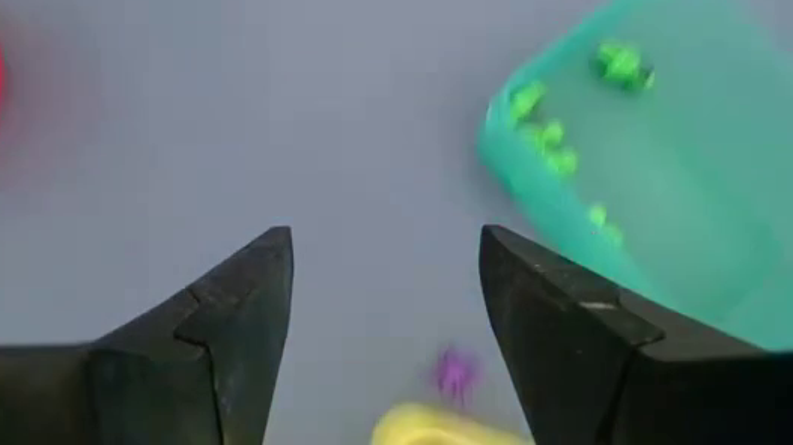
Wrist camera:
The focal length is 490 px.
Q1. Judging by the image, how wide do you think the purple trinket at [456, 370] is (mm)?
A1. 23 mm

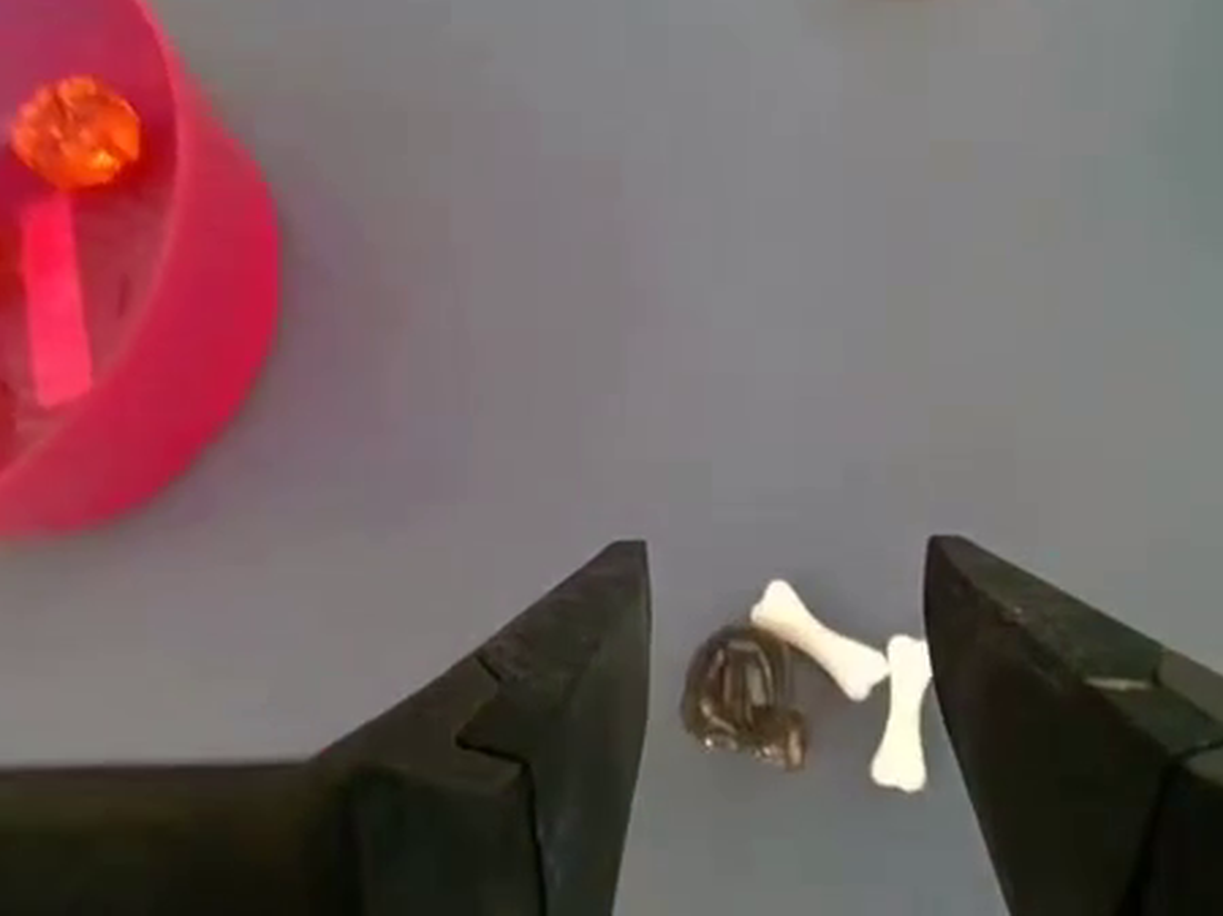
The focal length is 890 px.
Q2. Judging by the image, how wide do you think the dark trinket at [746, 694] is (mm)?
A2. 18 mm

